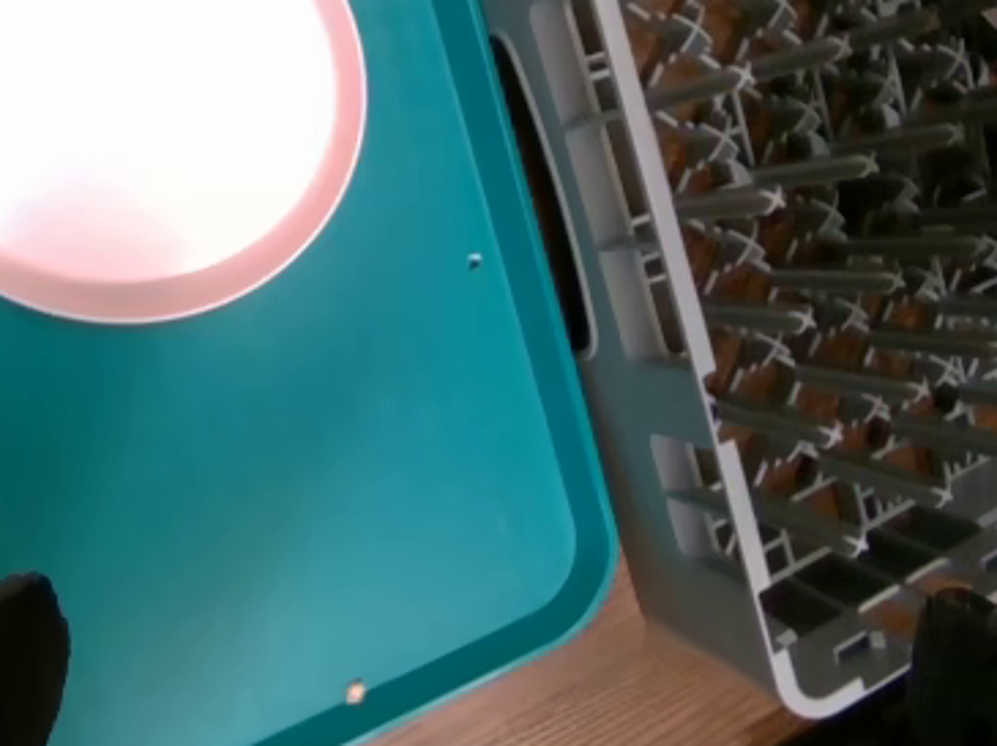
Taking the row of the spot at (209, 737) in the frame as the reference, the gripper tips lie above it.
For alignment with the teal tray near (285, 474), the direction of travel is left.
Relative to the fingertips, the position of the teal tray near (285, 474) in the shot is higher.
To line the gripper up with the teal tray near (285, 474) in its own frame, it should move 0.089 m left and 0.163 m down.
